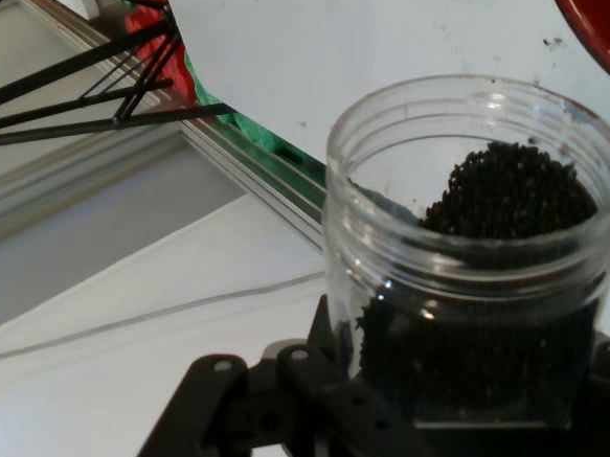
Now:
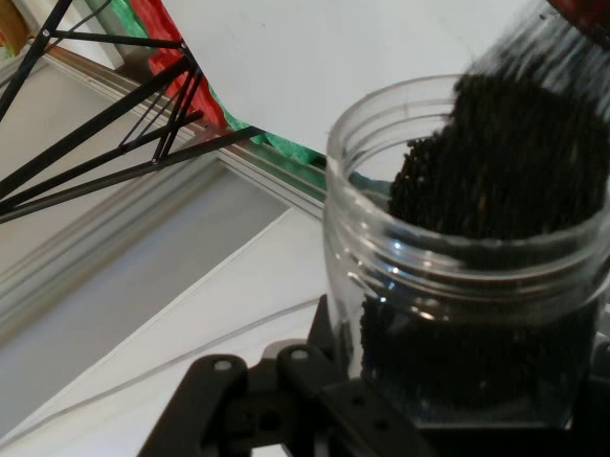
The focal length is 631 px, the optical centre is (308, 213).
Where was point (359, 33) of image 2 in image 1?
[355, 27]
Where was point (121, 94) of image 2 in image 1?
[90, 47]
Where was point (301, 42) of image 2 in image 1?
[293, 25]
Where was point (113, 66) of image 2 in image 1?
[87, 16]
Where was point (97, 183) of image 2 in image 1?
[51, 131]
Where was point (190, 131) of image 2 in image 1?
[156, 97]
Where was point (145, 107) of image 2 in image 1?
[113, 64]
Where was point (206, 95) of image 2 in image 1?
[180, 64]
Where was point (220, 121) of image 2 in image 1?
[189, 93]
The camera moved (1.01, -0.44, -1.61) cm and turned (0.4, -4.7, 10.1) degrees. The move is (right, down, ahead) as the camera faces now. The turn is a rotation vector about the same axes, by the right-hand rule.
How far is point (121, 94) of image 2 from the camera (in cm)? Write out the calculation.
In image 1: (90, 47)
Lens distortion: small
With the camera's turn undone = (90, 47) rotated by (-0.4, 4.7, -10.1) degrees = (122, 91)
Disparity in y = 91 - 94 = -3 px, too small to triangulate
Depth by eye: about 164.7 cm
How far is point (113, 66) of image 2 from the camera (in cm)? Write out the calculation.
In image 1: (87, 16)
Lens distortion: small
With the camera's turn undone = (87, 16) rotated by (-0.4, 4.7, -10.1) degrees = (114, 62)
Disparity in y = 62 - 66 = -4 px, too small to triangulate
Depth by eye: about 131.5 cm
